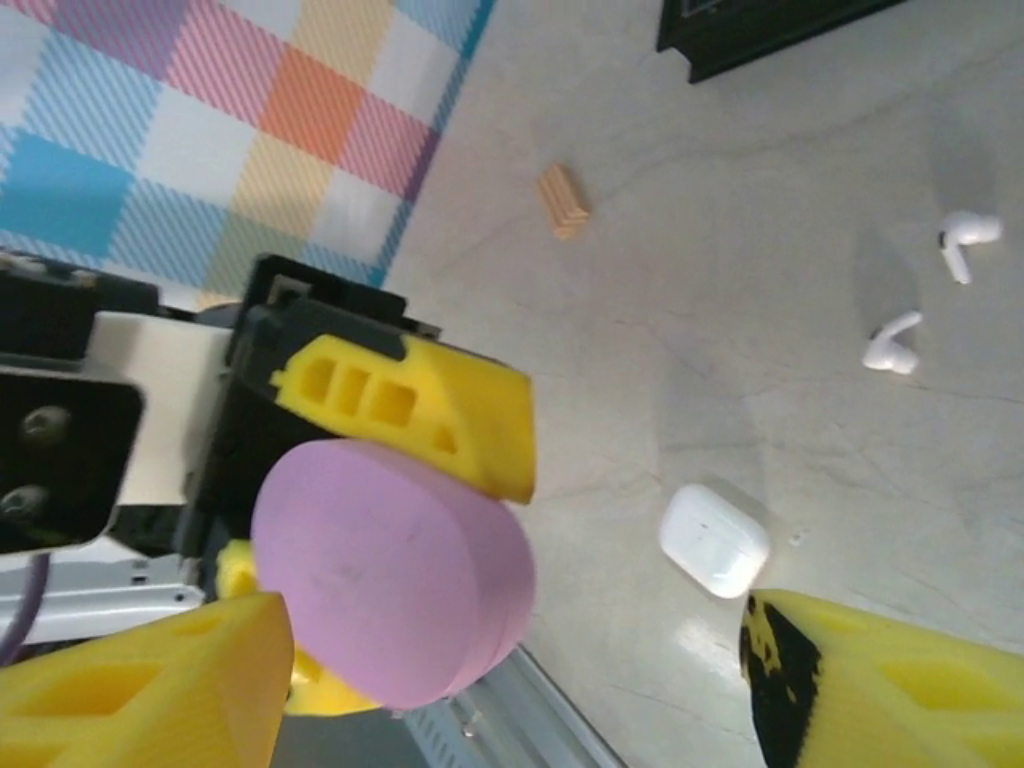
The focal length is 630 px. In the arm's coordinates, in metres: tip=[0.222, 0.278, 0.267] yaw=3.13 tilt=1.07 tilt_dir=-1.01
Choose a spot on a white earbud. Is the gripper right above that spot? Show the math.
White earbud: pixel (887, 356)
Spot straight below the gripper: (949, 621)
Gap right in the image ~ 0.005 m, after correcting for the viewing angle (in raw pixels, the point is left of the landing spot)
Gap up in the image ~ 0.116 m
Image right, in the arm's axes = (cos(yaw), sin(yaw)) = (cos(3.13), sin(3.13)) = (-1.000, 0.012)
Image up, in the arm's axes = (-sin(yaw), cos(yaw)) = (-0.012, -1.000)
Move = gap right * image right + gap up * image up = 0.005 * (-1.000, 0.012) + 0.116 * (-0.012, -1.000) = (-0.006, -0.116) m
New position = tip + move = (0.222, 0.278) + (-0.006, -0.116) = (0.216, 0.162) m
Length of the move = sqrt((-0.006)**2 + (-0.116)**2) = 0.116 m
Lined up (within 0.02 m)? 0.116 >= 0.02, so no
